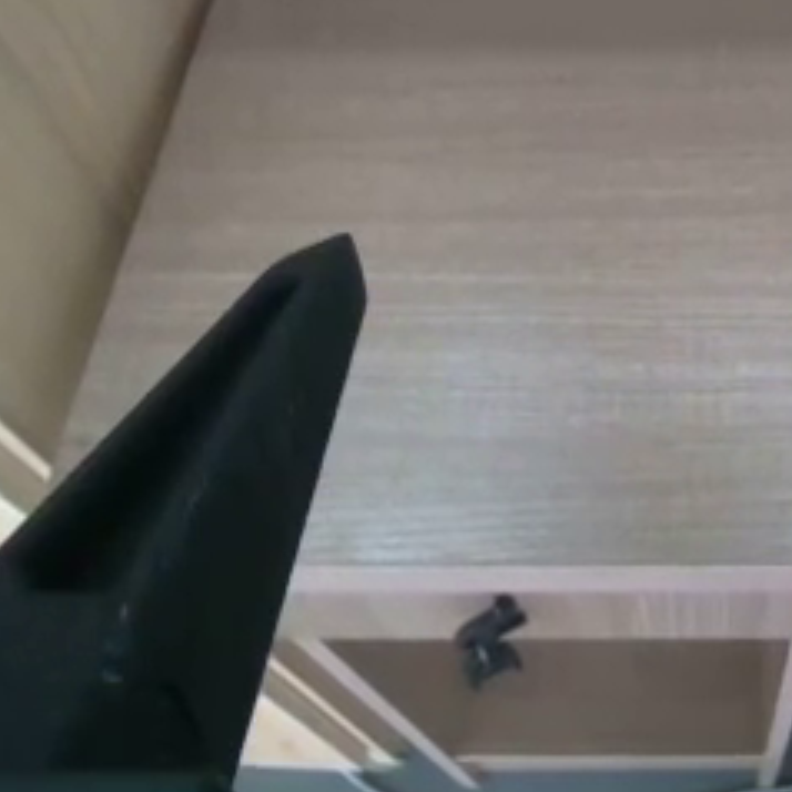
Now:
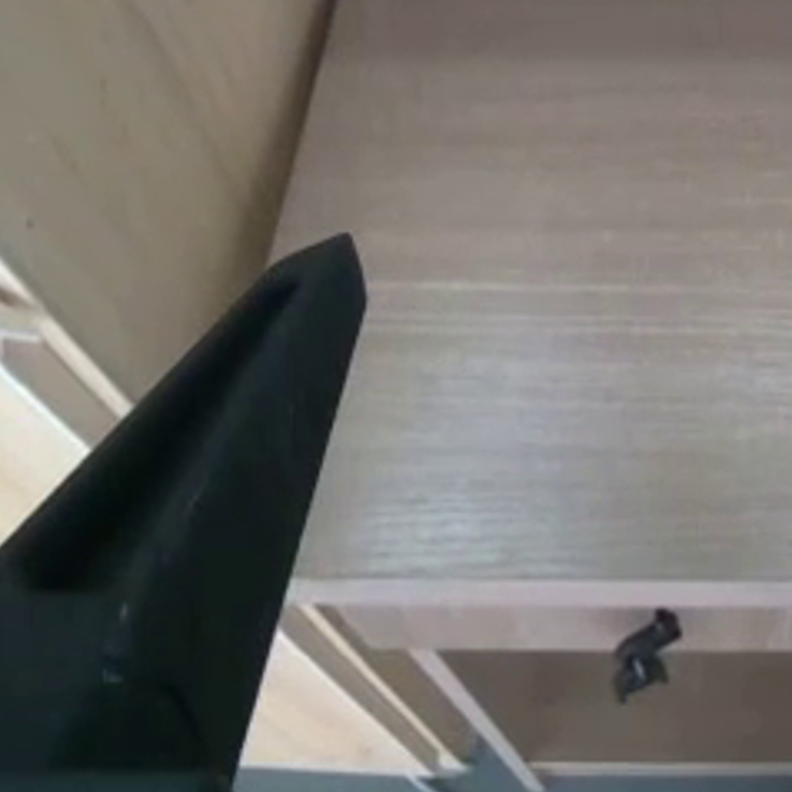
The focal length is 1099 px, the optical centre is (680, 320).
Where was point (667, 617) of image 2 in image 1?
[506, 602]
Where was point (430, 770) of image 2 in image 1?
[358, 764]
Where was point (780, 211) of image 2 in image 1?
[635, 201]
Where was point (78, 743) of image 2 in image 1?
on the gripper
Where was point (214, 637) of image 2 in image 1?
on the gripper
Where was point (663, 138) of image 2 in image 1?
[525, 129]
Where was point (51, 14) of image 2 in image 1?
out of view
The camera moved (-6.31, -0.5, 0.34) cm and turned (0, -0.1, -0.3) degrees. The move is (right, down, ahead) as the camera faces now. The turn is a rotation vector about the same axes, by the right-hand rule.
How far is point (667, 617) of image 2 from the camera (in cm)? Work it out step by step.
In image 1: (506, 602)
Lens distortion: small
Corrected for the turn = (506, 602) rotated by (0, 0.1, 0.3) degrees = (506, 601)
Parallax in x = 506 - 667 = -161 px
Pixels from centre = 506 - 680 = -174 px
Depth = (focal length * move right - pixels from centre * move ahead) / parallax = (1099 * (-6.31) - (-174) * 0.34) / (-161) = (-6934.69 - (-59.16)) / (-161) = -6875.53 / (-161) = 42.7 cm
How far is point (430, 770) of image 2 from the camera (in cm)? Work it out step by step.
In image 1: (358, 764)
Lens distortion: small
Corrected for the turn = (358, 764) rotated by (0, 0.1, 0.3) degrees = (358, 762)
Parallax in x = 358 - 430 = -72 px
Pixels from centre = 358 - 680 = -322 px
Depth = (focal length * move right - pixels from centre * move ahead) / parallax = (1099 * (-6.31) - (-322) * 0.34) / (-72) = (-6934.69 - (-109.48)) / (-72) = -6825.21 / (-72) = 94.8 cm
